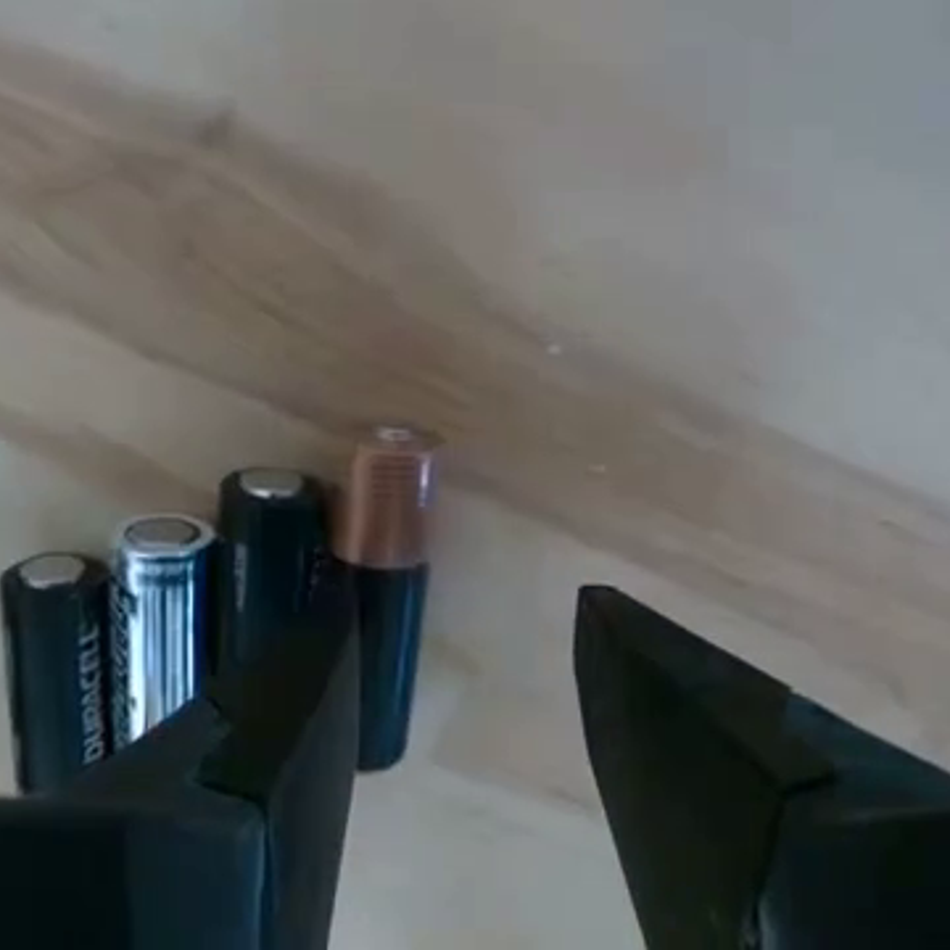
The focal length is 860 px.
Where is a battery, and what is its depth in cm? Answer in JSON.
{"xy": [162, 542], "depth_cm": 11.4}
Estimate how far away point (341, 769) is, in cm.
8.9
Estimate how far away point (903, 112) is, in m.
0.106
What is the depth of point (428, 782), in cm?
13.6
